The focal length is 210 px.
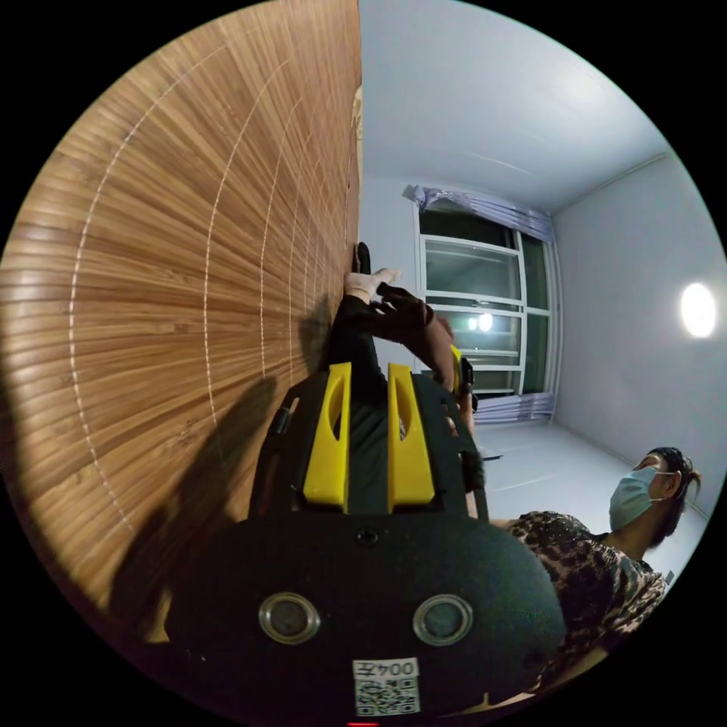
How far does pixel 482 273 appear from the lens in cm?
237.2

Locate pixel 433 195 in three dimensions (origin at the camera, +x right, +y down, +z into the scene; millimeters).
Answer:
(866, -2255, 2123)

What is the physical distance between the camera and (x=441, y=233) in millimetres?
2438

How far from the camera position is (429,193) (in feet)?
6.972

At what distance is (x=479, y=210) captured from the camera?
2.173 meters

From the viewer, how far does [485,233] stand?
2.419 meters

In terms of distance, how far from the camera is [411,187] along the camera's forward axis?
2.107 m

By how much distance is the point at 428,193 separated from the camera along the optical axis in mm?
2130

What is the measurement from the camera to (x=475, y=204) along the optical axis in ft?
7.011

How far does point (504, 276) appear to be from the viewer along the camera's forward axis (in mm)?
2370
